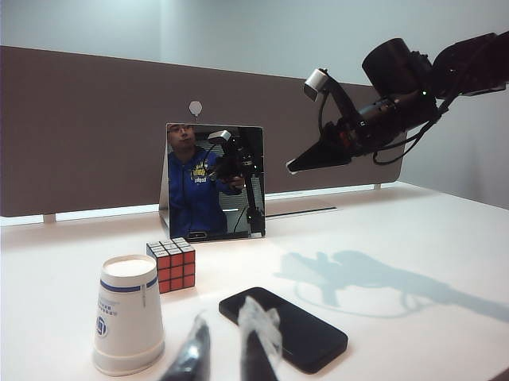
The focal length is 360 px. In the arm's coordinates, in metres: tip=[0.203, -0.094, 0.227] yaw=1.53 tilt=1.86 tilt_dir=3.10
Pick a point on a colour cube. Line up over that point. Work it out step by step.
Colour cube: pixel (173, 254)
Going straight down, the gripper lands: below the image
Error right in the image ≈ -0.113 m
Error up in the image ≈ 0.393 m
Image right, in the arm's axes = (cos(yaw), sin(yaw)) = (cos(1.53), sin(1.53)) = (0.041, 0.999)
Image up, in the arm's axes = (-sin(yaw), cos(yaw)) = (-0.999, 0.041)
Move = error right × image right + error up × image up = -0.113 × (0.041, 0.999) + 0.393 × (-0.999, 0.041) = (-0.397, -0.097) m
Goal = tip + move = (0.203, -0.094) + (-0.397, -0.097) = (-0.194, -0.191) m
Length of the move = √((-0.397)² + (-0.097)²) = 0.409 m
Lined up before moving (within 0.02 m)? 0.409 ≥ 0.02, so no
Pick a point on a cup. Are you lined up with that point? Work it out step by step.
Cup: pixel (130, 333)
Going straight down, the gripper lands: below the image
Error right in the image ≈ -0.119 m
Error up in the image ≈ 0.233 m
Image right, in the arm's axes = (cos(yaw), sin(yaw)) = (cos(1.53), sin(1.53)) = (0.041, 0.999)
Image up, in the arm's axes = (-sin(yaw), cos(yaw)) = (-0.999, 0.041)
Move = error right × image right + error up × image up = -0.119 × (0.041, 0.999) + 0.233 × (-0.999, 0.041) = (-0.238, -0.109) m
Goal = tip + move = (0.203, -0.094) + (-0.238, -0.109) = (-0.035, -0.203) m
Length of the move = √((-0.238)² + (-0.109)²) = 0.262 m
Lined up (within 0.02 m)? 0.262 ≥ 0.02, so no
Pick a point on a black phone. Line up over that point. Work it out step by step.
Black phone: pixel (313, 343)
Going straight down, the gripper lands: below the image
Error right in the image ≈ 0.071 m
Error up in the image ≈ 0.281 m
Image right, in the arm's axes = (cos(yaw), sin(yaw)) = (cos(1.53), sin(1.53)) = (0.041, 0.999)
Image up, in the arm's axes = (-sin(yaw), cos(yaw)) = (-0.999, 0.041)
Move = error right × image right + error up × image up = 0.071 × (0.041, 0.999) + 0.281 × (-0.999, 0.041) = (-0.278, 0.082) m
Goal = tip + move = (0.203, -0.094) + (-0.278, 0.082) = (-0.075, -0.012) m
Length of the move = √((-0.278)² + 0.082²) = 0.290 m
Lined up before moving (within 0.02 m)? 0.290 ≥ 0.02, so no
